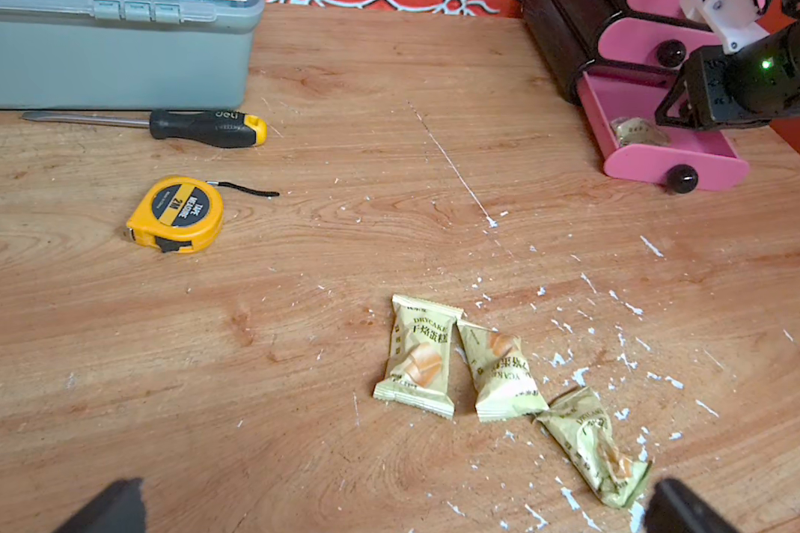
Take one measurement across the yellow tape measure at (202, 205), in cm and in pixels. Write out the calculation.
Actual size ~ 5.5 cm
Opposite edges: (197, 251), (206, 181)
Size in the image = sqrt((206 - 197)**2 + (251 - 181)**2) = 71 px
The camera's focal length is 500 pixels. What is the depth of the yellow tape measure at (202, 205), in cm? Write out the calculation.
Depth = focal length * actual size / size in the image = 500 * 5.5 / 71 = 38.7 cm
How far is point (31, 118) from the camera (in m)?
0.42
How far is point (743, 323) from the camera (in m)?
0.46
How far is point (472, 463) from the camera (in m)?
0.33
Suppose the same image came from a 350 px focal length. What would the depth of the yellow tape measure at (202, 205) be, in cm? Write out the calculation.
Depth = focal length * actual size / size in the image = 350 * 5.5 / 71 = 27.1 cm
